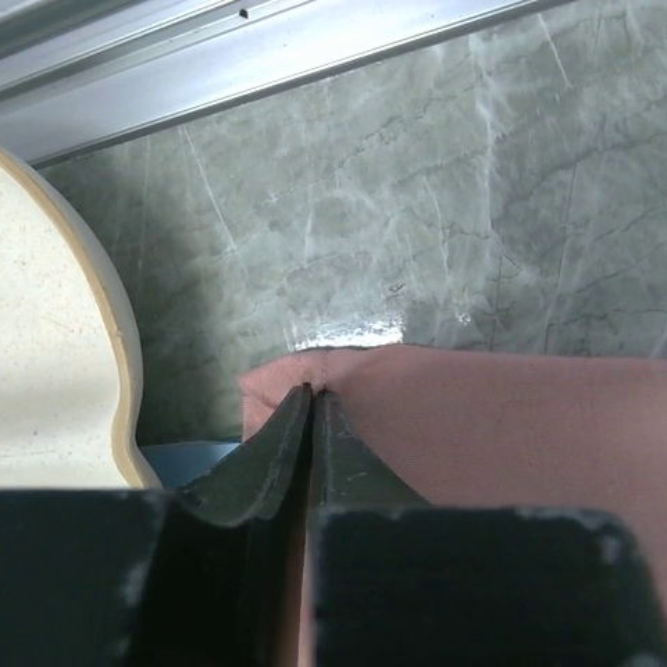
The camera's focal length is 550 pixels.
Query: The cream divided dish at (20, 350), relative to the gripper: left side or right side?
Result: left
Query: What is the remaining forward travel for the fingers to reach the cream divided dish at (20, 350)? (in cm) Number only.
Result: 2.2
